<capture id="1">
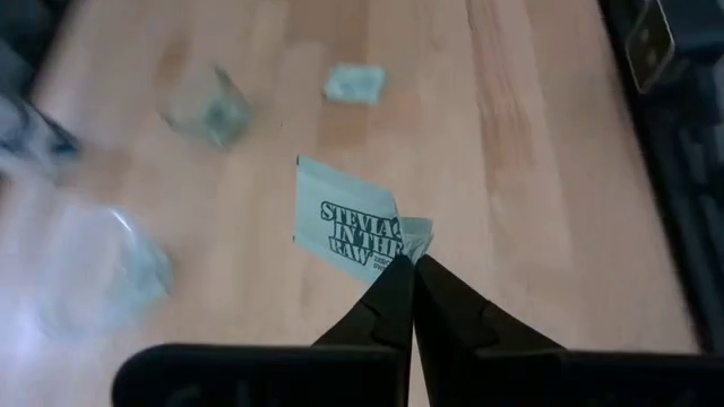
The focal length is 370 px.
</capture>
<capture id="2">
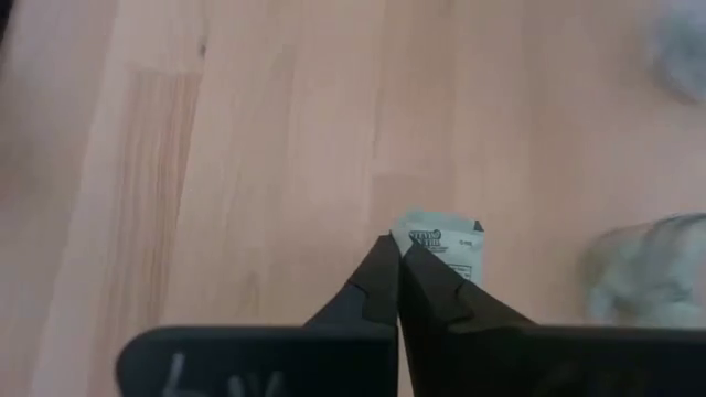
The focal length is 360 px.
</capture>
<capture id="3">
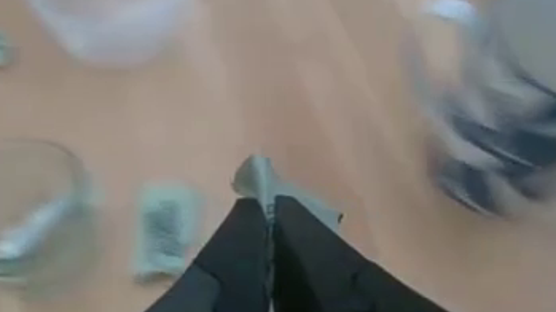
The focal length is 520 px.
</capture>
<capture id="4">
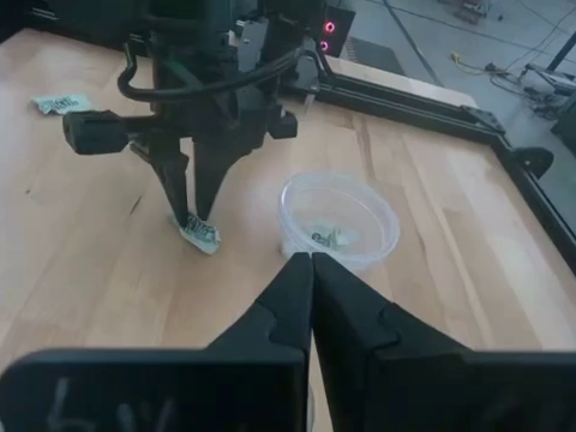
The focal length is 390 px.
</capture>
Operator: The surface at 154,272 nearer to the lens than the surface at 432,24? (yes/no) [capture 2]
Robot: yes
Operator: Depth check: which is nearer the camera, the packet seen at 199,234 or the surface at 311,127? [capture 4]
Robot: packet seen at 199,234
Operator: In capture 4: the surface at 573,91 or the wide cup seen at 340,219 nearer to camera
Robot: wide cup seen at 340,219
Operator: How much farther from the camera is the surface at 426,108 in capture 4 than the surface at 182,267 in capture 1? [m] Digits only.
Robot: 0.316
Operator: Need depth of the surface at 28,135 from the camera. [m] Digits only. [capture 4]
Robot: 0.367
